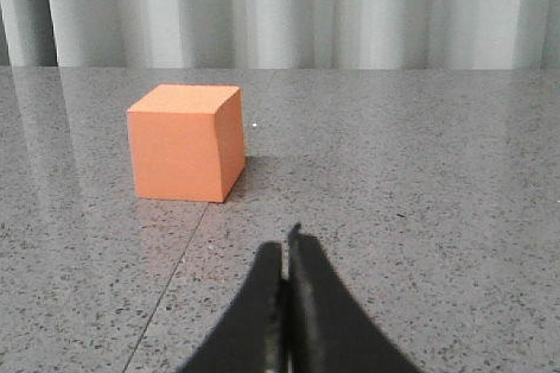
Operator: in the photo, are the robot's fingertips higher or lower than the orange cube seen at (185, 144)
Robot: lower
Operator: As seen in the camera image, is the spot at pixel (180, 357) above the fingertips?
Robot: no
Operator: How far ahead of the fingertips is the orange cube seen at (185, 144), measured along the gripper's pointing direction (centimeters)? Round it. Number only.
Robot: 25
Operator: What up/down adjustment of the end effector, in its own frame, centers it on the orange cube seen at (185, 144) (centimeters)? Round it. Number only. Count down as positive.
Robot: 7
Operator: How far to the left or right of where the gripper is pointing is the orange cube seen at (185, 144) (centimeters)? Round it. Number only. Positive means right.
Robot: -6
